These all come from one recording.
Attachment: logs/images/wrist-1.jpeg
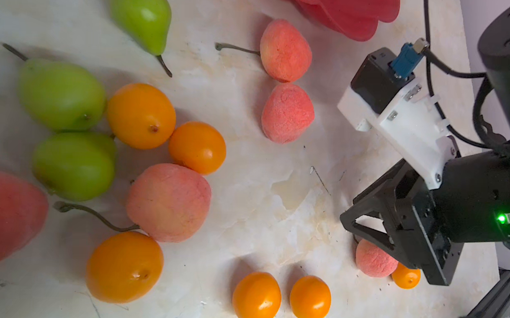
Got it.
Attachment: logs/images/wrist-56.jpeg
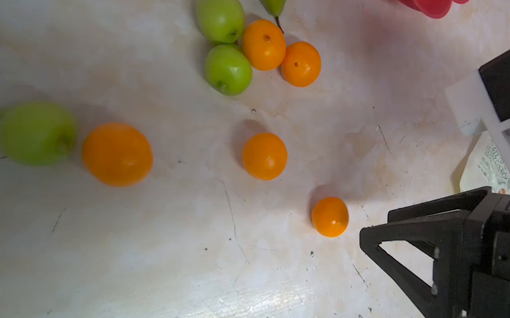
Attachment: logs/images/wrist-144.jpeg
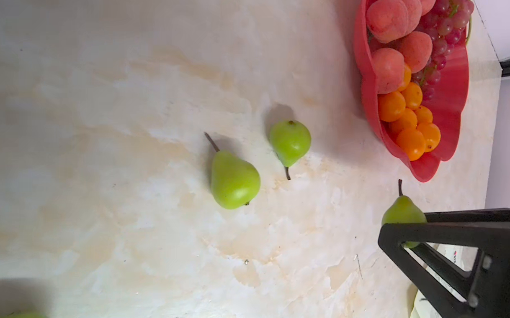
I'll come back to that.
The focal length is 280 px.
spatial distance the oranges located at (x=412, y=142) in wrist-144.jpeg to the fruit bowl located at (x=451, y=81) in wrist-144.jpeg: 14.7 cm.
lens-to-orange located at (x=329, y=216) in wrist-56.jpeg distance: 22.5 cm.
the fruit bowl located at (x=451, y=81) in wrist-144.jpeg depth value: 34.2 cm.
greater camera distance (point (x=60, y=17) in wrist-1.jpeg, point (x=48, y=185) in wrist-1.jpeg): Point (x=60, y=17) in wrist-1.jpeg.
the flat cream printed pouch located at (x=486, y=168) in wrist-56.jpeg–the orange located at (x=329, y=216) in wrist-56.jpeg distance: 31.0 cm.
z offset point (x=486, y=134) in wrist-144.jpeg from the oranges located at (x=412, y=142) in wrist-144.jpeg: 29.8 cm.
